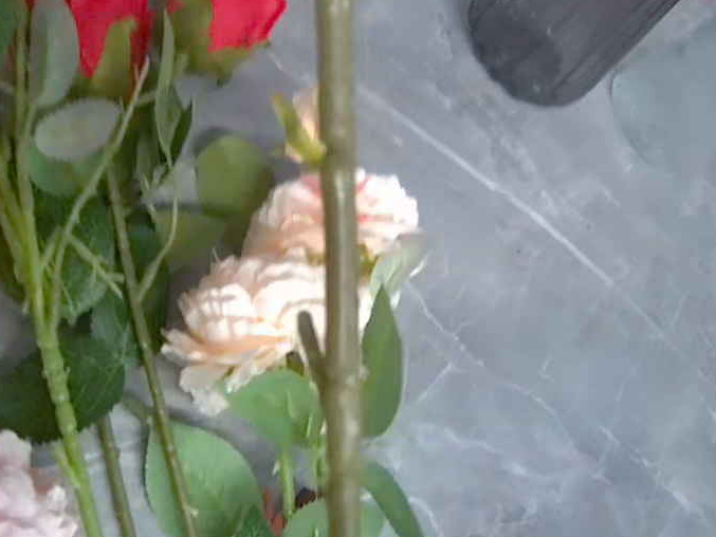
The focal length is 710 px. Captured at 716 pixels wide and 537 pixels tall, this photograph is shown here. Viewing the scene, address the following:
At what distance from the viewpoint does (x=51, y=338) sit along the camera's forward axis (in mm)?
236

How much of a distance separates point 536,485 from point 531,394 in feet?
0.145

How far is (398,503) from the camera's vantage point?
0.273 metres

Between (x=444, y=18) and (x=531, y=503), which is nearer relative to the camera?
(x=531, y=503)

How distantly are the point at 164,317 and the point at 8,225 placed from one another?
0.067 metres

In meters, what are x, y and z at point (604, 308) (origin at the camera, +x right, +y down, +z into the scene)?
(0.152, 0.022, 0.446)

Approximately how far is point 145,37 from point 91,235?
0.075 meters

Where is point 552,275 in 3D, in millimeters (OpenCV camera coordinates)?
(116, 3, 430)

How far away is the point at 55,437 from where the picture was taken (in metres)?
0.239

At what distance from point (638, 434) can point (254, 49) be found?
11.74 inches

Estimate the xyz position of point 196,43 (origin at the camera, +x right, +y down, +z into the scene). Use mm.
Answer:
(-71, -91, 299)

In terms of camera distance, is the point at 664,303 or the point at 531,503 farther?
the point at 664,303

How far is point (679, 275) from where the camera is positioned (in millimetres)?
510

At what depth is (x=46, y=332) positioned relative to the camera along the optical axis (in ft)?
0.765

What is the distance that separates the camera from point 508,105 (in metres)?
0.467

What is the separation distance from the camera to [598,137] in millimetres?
514

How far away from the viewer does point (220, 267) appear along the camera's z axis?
9.97 inches

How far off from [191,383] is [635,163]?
402 millimetres

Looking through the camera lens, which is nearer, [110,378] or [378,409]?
[110,378]

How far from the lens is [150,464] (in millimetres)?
263

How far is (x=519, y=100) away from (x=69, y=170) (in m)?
0.323

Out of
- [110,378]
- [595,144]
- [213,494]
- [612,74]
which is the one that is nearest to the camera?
[110,378]

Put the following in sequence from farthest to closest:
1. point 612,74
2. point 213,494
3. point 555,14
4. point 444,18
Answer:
point 612,74, point 444,18, point 555,14, point 213,494
